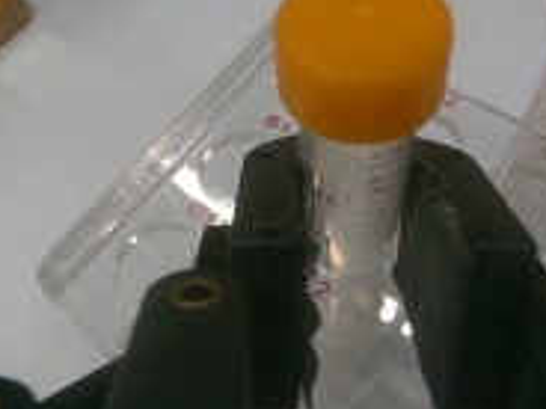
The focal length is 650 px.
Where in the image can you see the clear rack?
(152, 191)

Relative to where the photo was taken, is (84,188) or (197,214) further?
(84,188)

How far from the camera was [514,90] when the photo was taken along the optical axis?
0.215 meters

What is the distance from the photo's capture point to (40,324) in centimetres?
18.6

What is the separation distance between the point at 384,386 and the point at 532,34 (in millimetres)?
142

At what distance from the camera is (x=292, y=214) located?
3.07 inches

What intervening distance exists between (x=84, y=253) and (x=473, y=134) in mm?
76

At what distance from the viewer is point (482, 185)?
0.280ft

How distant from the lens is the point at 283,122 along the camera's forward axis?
0.129m

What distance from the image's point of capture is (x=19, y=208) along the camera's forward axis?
20.5 cm

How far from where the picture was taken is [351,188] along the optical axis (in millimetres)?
81

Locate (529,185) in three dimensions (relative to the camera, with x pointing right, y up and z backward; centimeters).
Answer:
(4.1, 0.3, -10.1)

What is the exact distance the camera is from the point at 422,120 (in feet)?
0.210

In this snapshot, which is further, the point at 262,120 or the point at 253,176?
the point at 262,120

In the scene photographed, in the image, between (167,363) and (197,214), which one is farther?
(197,214)

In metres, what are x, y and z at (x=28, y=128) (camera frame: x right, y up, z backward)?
(-0.083, 0.026, -0.221)

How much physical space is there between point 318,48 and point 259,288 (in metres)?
0.030

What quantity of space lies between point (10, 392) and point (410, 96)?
0.047 metres

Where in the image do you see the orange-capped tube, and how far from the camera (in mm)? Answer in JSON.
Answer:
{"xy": [360, 122], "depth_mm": 62}
